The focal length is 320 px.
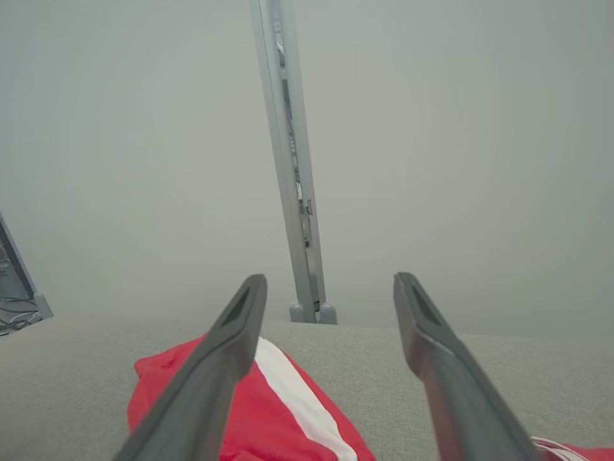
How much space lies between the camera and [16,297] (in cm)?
127.4

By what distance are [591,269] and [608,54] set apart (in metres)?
0.346

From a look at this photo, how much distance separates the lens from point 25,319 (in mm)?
1277

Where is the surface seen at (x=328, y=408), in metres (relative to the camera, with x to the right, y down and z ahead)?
(0.019, 0.164, 0.286)

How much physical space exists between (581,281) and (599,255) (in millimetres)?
55

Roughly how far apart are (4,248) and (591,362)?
66.82 inches

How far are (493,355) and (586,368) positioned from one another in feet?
0.303

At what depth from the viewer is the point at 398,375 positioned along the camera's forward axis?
338 millimetres

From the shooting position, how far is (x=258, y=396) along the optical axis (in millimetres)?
300

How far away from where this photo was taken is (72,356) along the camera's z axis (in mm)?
474

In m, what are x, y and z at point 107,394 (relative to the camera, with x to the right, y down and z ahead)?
(-0.237, 0.195, 0.376)

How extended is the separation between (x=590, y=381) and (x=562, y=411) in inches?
2.42

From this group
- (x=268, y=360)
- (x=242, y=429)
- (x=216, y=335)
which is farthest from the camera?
(x=268, y=360)

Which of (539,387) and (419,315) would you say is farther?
(539,387)

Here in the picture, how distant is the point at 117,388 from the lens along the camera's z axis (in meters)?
0.385

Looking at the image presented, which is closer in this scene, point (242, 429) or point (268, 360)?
point (242, 429)

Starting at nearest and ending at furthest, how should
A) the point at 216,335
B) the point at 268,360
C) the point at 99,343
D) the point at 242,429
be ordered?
the point at 216,335 → the point at 242,429 → the point at 268,360 → the point at 99,343

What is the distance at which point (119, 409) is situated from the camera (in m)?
0.348

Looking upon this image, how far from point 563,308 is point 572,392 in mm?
349

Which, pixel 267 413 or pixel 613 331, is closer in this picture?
pixel 267 413

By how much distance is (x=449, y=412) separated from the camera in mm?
61

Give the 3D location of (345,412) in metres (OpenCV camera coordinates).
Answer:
(0.037, 0.176, 0.300)

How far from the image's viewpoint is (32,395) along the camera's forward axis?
397 mm
